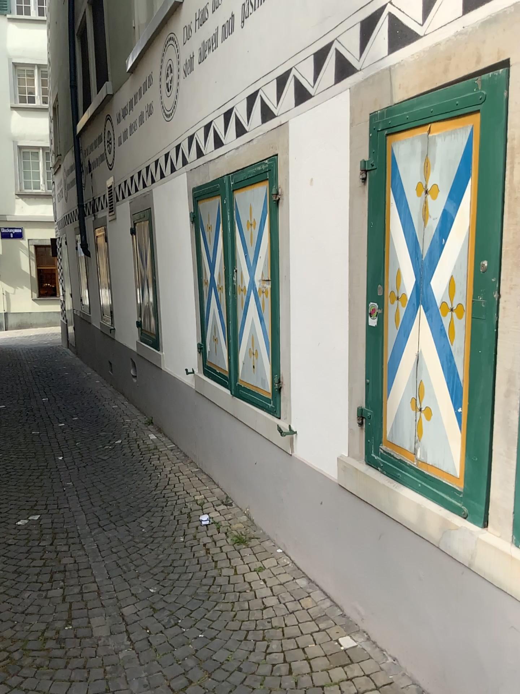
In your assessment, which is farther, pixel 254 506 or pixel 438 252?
pixel 254 506

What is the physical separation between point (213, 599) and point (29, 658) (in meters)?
0.90

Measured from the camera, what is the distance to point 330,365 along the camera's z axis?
289 centimetres

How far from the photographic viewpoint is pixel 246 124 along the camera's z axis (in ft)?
11.7

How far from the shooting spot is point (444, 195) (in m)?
2.05

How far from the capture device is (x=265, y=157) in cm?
336

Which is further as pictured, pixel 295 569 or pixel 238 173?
pixel 238 173

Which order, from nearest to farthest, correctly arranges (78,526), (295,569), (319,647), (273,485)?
1. (319,647)
2. (295,569)
3. (273,485)
4. (78,526)

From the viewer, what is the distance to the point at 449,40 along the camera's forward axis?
198 cm

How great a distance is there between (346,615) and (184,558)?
3.52ft

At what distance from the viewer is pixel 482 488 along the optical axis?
2008mm

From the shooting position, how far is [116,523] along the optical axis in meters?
3.92

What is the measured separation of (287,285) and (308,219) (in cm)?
45

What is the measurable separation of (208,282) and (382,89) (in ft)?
7.57

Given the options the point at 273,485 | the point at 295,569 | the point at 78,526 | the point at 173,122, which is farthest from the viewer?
the point at 173,122

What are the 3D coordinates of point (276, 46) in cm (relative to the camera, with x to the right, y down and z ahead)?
(9, -159, 312)

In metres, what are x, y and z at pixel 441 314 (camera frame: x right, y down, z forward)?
(0.67, -0.09, 2.12)

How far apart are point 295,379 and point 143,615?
1449 millimetres

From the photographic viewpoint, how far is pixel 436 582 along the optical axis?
2.23 meters

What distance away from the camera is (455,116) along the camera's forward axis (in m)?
1.95

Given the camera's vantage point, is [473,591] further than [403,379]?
No

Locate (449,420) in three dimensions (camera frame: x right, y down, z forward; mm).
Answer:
(712, 301, 2150)

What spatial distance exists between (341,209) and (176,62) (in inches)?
122
